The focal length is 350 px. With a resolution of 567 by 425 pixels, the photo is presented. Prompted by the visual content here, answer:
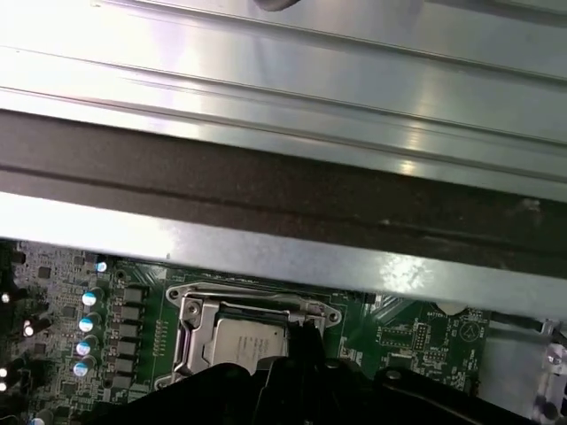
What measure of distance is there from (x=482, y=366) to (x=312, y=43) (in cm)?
23.2

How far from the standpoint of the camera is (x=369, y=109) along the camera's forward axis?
0.21m

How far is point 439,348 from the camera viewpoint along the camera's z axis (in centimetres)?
21.2

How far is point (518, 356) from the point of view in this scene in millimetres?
230

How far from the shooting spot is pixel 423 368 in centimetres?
21.3

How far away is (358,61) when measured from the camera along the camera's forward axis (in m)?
0.21

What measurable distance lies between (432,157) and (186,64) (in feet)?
0.52

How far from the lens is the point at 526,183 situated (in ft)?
0.70

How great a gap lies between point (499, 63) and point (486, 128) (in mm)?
39

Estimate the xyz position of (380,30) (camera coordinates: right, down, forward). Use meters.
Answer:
(0.058, -0.111, 0.205)

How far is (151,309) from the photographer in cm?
20.4

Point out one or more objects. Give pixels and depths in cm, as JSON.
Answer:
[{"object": "cpu", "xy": [251, 340], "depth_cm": 19.9}, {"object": "cover", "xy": [190, 329], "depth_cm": 20.0}]

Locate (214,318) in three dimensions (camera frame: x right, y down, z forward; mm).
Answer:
(-38, 56, 199)

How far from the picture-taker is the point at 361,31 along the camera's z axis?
8.07 inches

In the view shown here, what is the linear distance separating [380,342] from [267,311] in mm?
71
